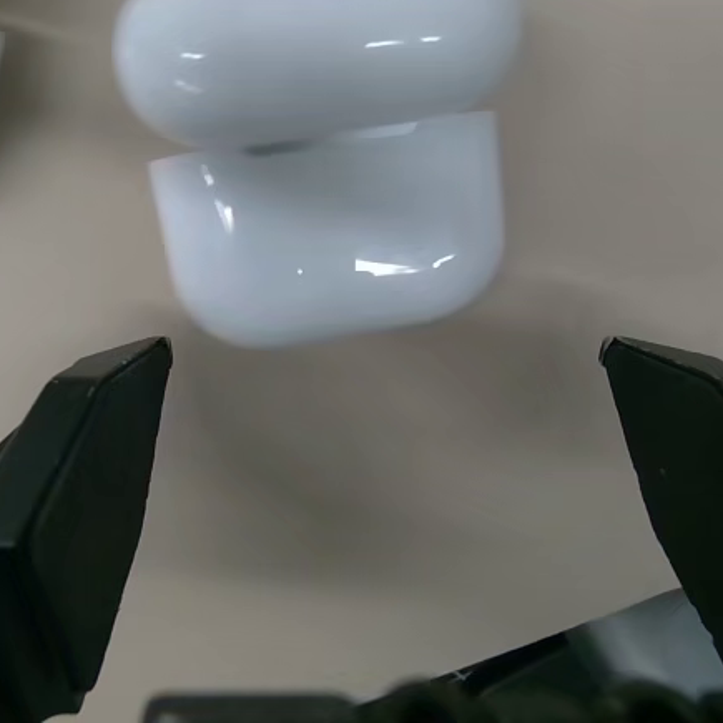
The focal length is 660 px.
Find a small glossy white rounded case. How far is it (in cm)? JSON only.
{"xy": [336, 208], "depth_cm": 8.9}
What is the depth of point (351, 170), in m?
0.09
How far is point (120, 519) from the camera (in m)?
0.08
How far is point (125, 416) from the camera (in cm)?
8.1
